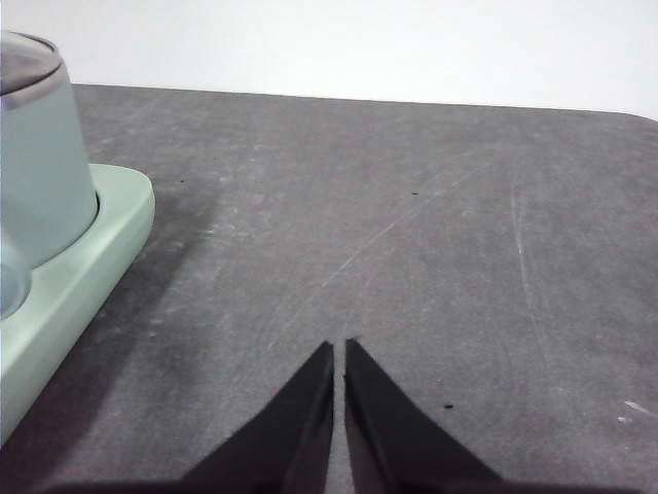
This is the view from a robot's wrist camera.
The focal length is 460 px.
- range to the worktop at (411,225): 15.7 inches.
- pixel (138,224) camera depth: 11.7 inches.
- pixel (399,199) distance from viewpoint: 17.2 inches.
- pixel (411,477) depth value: 2.6 inches.
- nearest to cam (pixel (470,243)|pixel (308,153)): Pixel (470,243).
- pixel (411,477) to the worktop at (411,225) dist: 13.4 inches.
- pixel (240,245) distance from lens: 14.3 inches.
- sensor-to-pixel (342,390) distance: 9.9 inches.
